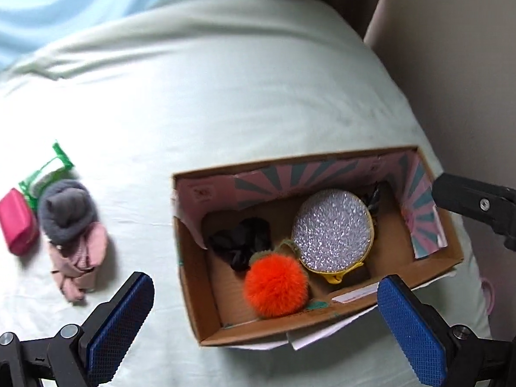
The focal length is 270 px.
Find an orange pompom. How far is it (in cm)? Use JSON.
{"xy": [274, 281], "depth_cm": 26.3}
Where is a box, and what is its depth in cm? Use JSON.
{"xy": [416, 246], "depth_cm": 33.4}
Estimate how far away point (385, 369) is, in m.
0.285
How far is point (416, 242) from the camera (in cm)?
33.5
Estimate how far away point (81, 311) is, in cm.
27.9
